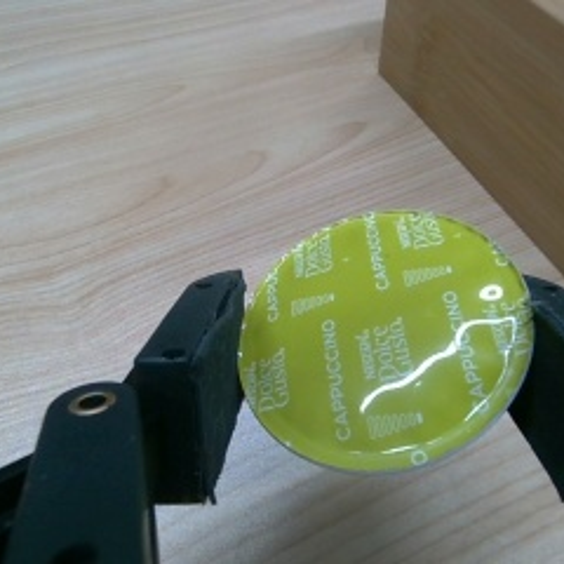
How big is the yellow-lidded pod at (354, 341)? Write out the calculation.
True size ~ 4.5 cm
Endpoints: (243, 341), (532, 341)
Size in the image = 532 - 243 = 289 px
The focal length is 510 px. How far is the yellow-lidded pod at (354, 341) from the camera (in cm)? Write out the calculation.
Depth = focal length * true size / size in the image = 510 * 4.5 / 289 = 7.9 cm
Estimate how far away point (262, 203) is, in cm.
20.9
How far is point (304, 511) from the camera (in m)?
0.142
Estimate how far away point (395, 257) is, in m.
0.084
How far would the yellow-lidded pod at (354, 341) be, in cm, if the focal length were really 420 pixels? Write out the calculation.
Depth = focal length * true size / size in the image = 420 * 4.5 / 289 = 6.5 cm
